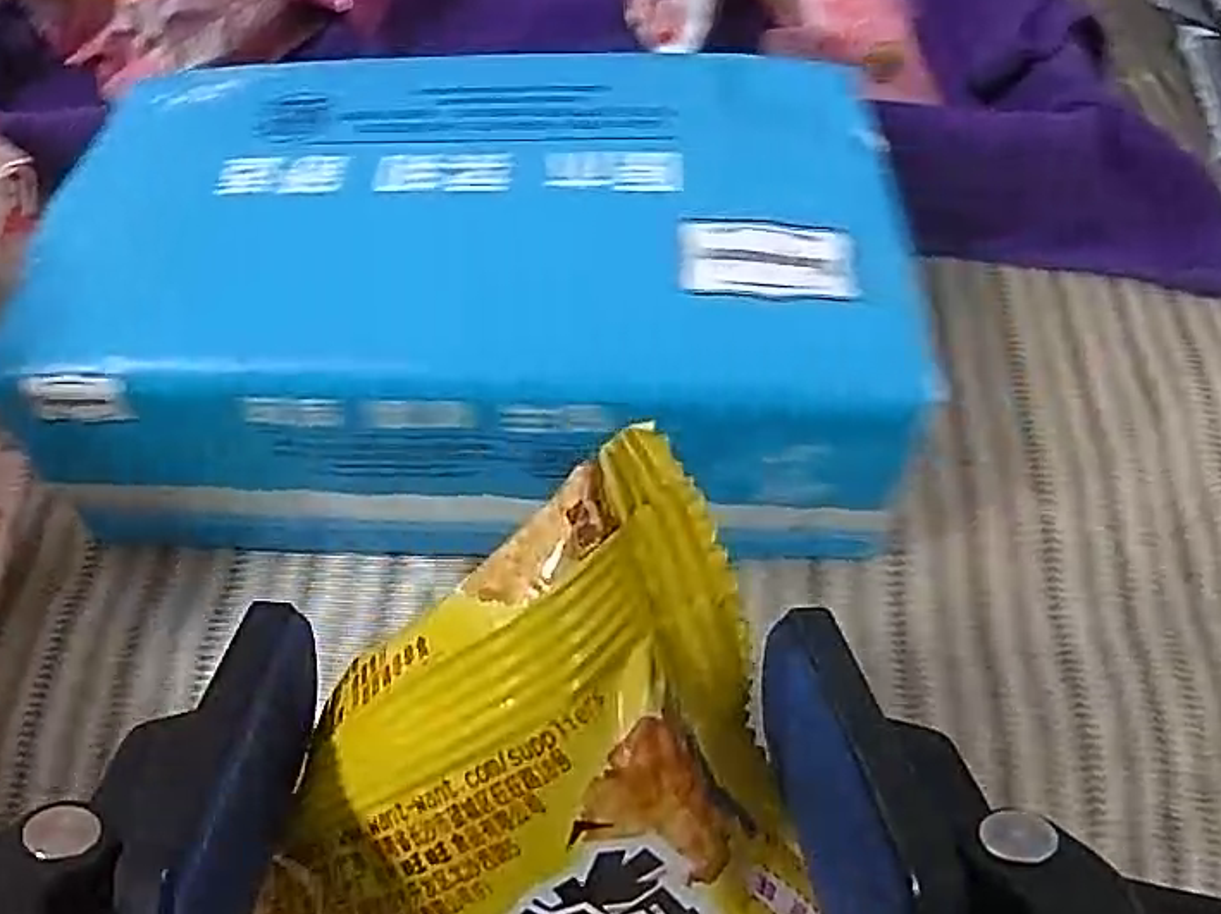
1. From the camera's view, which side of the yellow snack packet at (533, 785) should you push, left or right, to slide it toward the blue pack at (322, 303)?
right
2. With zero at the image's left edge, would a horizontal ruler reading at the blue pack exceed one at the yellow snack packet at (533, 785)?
no
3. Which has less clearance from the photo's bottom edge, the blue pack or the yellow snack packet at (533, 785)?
the yellow snack packet
